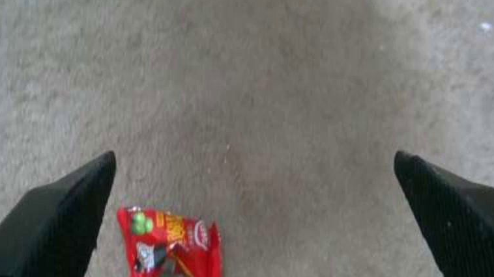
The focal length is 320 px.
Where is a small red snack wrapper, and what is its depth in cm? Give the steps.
Position in the image: (161, 240)
Opposite edges: (126, 252), (219, 245)
Apparent span = √((219 - 126)² + (252 - 245)²) = 93 px
Actual span ≈ 6.3 cm
Distance from the camera = focal length × actual span / apparent span = 320 × 6.3 / 93 = 21.7 cm
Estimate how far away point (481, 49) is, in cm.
28.3
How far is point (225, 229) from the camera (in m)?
0.23
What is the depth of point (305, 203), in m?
0.23
